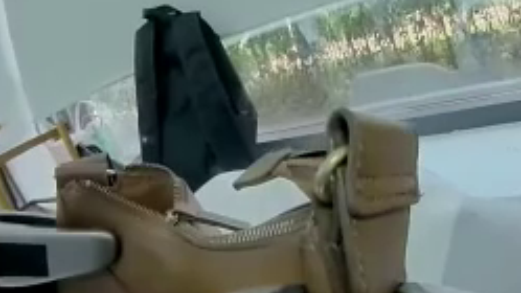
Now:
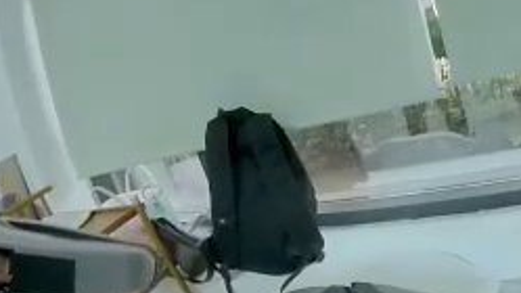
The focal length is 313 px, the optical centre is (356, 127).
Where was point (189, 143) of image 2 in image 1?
[127, 64]
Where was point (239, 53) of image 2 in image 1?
out of view
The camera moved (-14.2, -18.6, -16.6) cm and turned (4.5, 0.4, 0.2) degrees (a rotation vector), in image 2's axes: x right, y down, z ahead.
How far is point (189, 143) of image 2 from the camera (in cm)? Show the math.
Same point in image 1: (127, 64)
Lens distortion: too large to triangulate
Estimated depth ≈ 103.5 cm
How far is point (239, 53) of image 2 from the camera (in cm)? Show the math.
Same point in image 1: out of view, so can't triangulate
Estimated depth ≈ 89.3 cm
